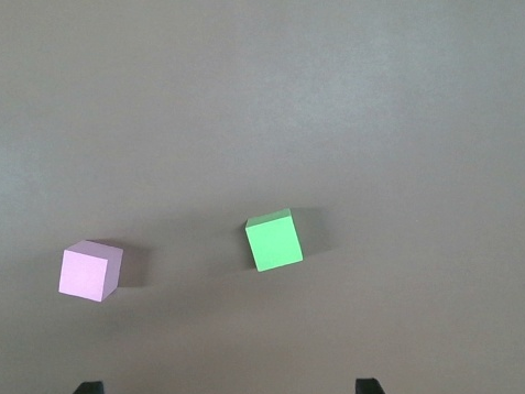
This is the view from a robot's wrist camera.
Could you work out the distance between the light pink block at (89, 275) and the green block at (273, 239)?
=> 245 mm
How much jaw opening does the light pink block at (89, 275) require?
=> 75 mm
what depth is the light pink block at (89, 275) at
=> 555 mm
